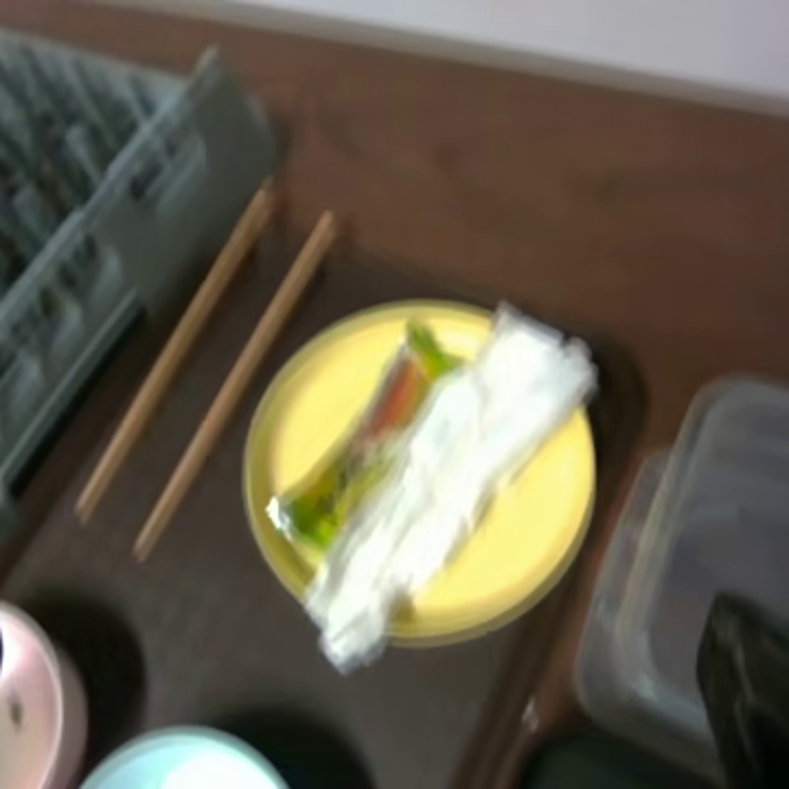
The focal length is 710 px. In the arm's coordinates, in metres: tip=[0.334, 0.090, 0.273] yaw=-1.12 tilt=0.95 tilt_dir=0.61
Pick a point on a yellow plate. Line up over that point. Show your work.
Yellow plate: at (513, 557)
Spot straight below the gripper: (468, 744)
Error right in the image ≈ 0.030 m
Error up in the image ≈ 0.084 m
Image right, in the arm's axes = (cos(yaw), sin(yaw)) = (cos(-1.12), sin(-1.12)) = (0.436, -0.900)
Image up, in the arm's axes = (-sin(yaw), cos(yaw)) = (0.900, 0.436)
Move = error right · image right + error up · image up = 0.030 · (0.436, -0.900) + 0.084 · (0.900, 0.436) = (0.089, 0.010) m
Target = tip + move = (0.334, 0.090) + (0.089, 0.010) = (0.423, 0.100) m
Distance to move = √(0.089² + 0.010²) = 0.090 m
Lined up before the move (within 0.02 m)? 0.090 ≥ 0.02, so no
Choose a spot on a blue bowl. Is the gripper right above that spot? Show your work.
Blue bowl: at (187, 757)
Spot straight below the gripper: (468, 744)
Error right in the image ≈ -0.126 m
Error up in the image ≈ -0.007 m
Image right, in the arm's axes = (cos(yaw), sin(yaw)) = (cos(-1.12), sin(-1.12)) = (0.436, -0.900)
Image up, in the arm's axes = (-sin(yaw), cos(yaw)) = (0.900, 0.436)
Move = error right · image right + error up · image up = -0.126 · (0.436, -0.900) + (-0.007) · (0.900, 0.436) = (-0.061, 0.110) m
Target = tip + move = (0.334, 0.090) + (-0.061, 0.110) = (0.273, 0.200) m
Distance to move = √((-0.061)² + 0.110²) = 0.126 m
Lined up (within 0.02 m)? 0.126 ≥ 0.02, so no
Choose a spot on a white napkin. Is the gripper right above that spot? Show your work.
White napkin: at (505, 402)
Spot straight below the gripper: (468, 744)
Error right in the image ≈ 0.033 m
Error up in the image ≈ 0.158 m
Image right, in the arm's axes = (cos(yaw), sin(yaw)) = (cos(-1.12), sin(-1.12)) = (0.436, -0.900)
Image up, in the arm's axes = (-sin(yaw), cos(yaw)) = (0.900, 0.436)
Move = error right · image right + error up · image up = 0.033 · (0.436, -0.900) + 0.158 · (0.900, 0.436) = (0.157, 0.039) m
Target = tip + move = (0.334, 0.090) + (0.157, 0.039) = (0.491, 0.129) m
Distance to move = √(0.157² + 0.039²) = 0.162 m
Lined up (within 0.02 m)? 0.162 ≥ 0.02, so no
